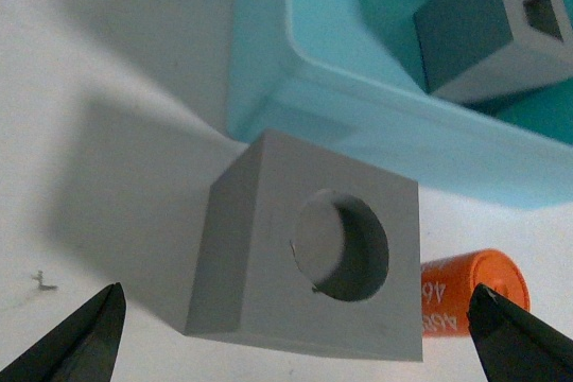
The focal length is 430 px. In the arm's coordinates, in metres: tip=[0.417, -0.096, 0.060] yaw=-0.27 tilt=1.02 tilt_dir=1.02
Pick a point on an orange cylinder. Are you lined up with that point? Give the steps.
Orange cylinder: pixel (462, 293)
Going straight down, the gripper lands at: (148, 342)
Error right in the picture ≈ 0.143 m
Error up in the picture ≈ 0.026 m
Picture right, in the arm's axes = (cos(yaw), sin(yaw)) = (cos(-0.27), sin(-0.27)) = (0.964, -0.267)
Picture up, in the arm's axes = (-sin(yaw), cos(yaw)) = (0.267, 0.964)
Move = error right * picture right + error up * picture up = 0.143 * (0.964, -0.267) + 0.026 * (0.267, 0.964) = (0.145, -0.013) m
New position = tip + move = (0.417, -0.096) + (0.145, -0.013) = (0.562, -0.109) m
Length of the move = sqrt(0.145^2 + (-0.013)^2) = 0.146 m
Lined up (within 0.02 m)? 0.146 >= 0.02, so no
